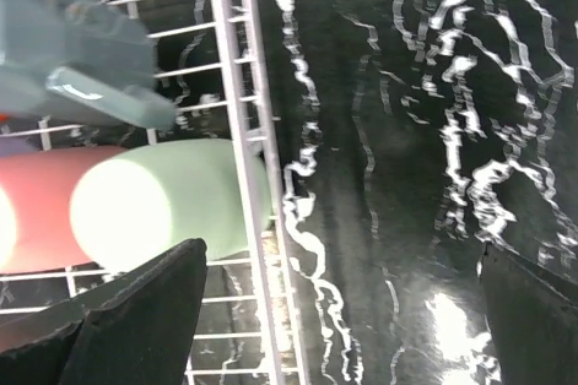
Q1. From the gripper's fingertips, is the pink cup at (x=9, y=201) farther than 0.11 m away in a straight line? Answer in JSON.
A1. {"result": true}

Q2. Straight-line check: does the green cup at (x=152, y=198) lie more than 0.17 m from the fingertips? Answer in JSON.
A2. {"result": false}

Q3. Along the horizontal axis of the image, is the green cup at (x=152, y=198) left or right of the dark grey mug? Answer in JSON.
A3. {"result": "right"}

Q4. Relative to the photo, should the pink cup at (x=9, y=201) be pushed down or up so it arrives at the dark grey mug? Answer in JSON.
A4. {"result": "up"}

